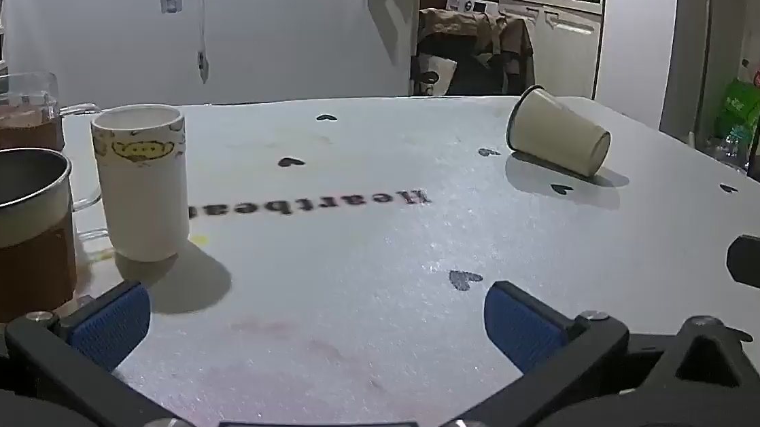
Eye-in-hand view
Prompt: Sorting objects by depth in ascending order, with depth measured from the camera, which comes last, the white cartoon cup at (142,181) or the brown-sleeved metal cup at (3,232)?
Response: The white cartoon cup

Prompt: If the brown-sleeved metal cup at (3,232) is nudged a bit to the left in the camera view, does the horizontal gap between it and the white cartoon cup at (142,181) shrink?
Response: No

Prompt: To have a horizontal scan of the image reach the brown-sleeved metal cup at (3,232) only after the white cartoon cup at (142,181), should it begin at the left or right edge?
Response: Right

